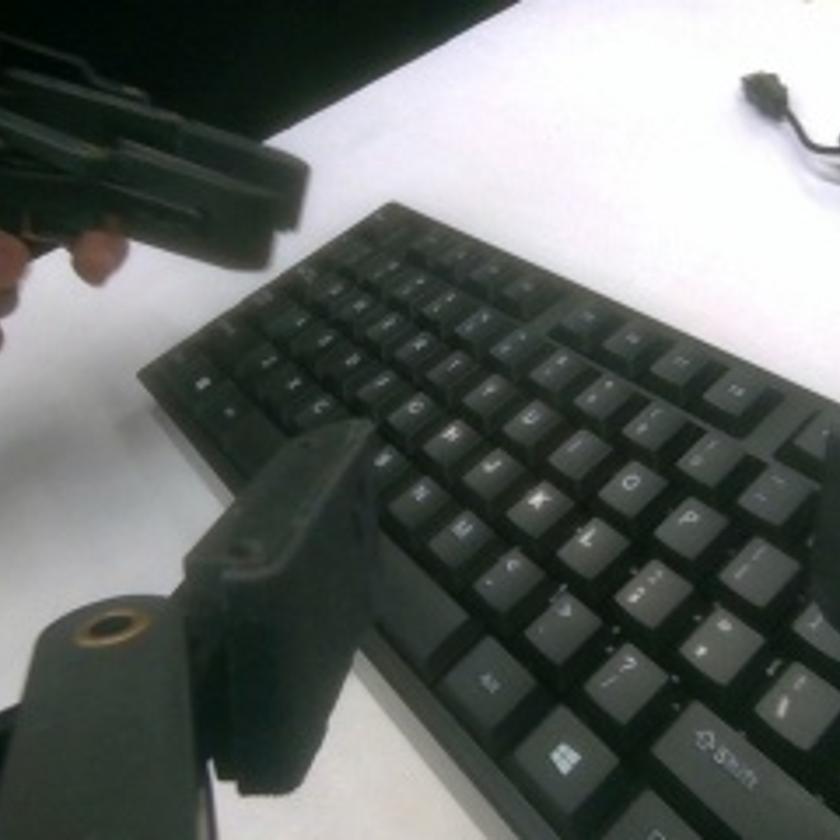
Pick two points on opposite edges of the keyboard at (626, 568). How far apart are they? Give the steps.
Physical size ≈ 12.7 cm
Endpoints: (430, 732), (828, 400)
Apparent size = √((828 - 430)² + (732 - 400)²) = 518 px
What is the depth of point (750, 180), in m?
0.316
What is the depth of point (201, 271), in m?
0.363
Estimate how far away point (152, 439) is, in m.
0.282
